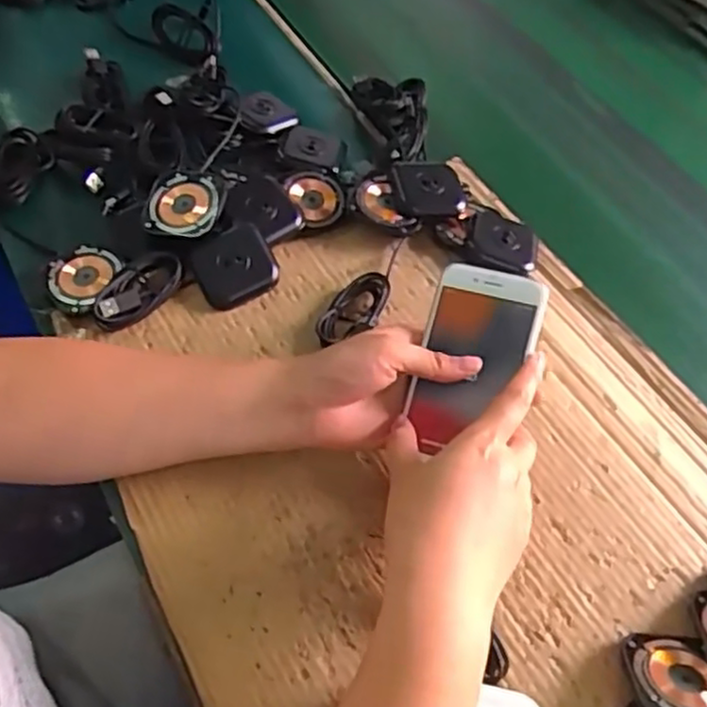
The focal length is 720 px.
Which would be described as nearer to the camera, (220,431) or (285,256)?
(220,431)

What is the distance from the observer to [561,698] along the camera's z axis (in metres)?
0.400

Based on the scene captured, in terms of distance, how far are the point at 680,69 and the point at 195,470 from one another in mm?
655

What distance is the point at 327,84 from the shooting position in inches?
27.81

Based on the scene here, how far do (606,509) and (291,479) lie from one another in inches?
8.02

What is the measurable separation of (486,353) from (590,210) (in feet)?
0.894

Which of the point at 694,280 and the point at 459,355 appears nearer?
the point at 459,355

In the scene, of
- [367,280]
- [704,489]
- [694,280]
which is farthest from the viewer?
[694,280]

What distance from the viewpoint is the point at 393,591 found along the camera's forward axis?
34.5 centimetres

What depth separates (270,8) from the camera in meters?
0.779

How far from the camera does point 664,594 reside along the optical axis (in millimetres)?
437

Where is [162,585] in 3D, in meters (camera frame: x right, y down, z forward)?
(-0.115, 0.139, 0.424)

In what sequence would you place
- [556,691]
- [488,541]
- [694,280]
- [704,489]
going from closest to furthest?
[488,541]
[556,691]
[704,489]
[694,280]

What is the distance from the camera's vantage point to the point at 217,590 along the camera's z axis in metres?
0.420

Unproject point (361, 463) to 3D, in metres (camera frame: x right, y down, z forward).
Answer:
(0.005, 0.073, 0.473)

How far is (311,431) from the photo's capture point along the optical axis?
0.432 meters

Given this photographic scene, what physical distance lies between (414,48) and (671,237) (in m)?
0.327

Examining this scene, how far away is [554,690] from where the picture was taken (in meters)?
0.402

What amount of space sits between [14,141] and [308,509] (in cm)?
43.6

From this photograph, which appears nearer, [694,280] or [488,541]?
[488,541]

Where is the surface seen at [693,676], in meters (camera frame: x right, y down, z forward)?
(0.185, 0.176, 0.395)

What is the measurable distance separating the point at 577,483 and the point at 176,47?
1.859 ft

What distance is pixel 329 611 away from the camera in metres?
0.418
